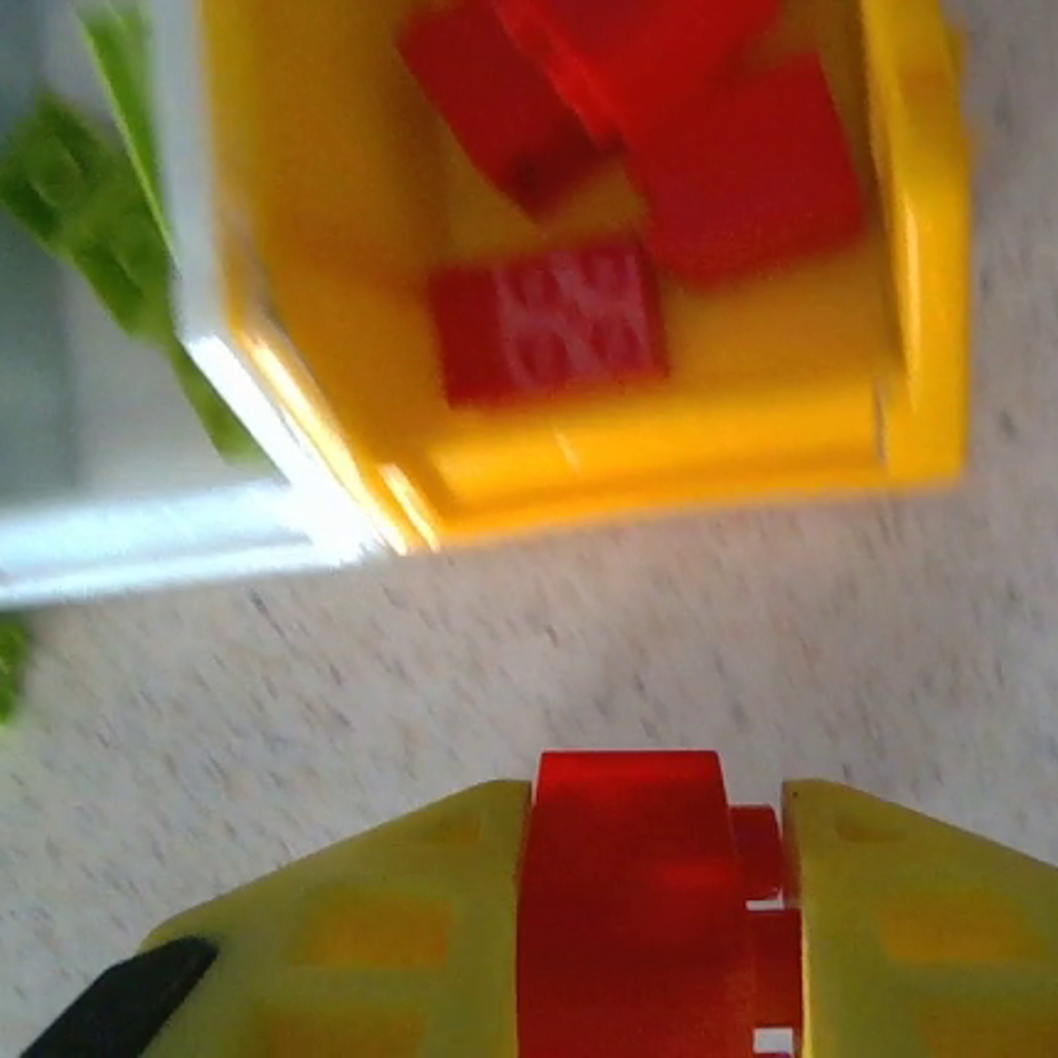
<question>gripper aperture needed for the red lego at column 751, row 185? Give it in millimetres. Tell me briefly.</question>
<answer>It measures about 40 millimetres.</answer>
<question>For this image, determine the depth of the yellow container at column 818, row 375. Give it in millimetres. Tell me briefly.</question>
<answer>It's 174 millimetres away.</answer>
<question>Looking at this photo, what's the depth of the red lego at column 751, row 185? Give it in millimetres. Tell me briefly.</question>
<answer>Estimated at 186 millimetres.</answer>
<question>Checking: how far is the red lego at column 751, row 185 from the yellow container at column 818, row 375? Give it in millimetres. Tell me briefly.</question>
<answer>I'd say 41 millimetres.</answer>
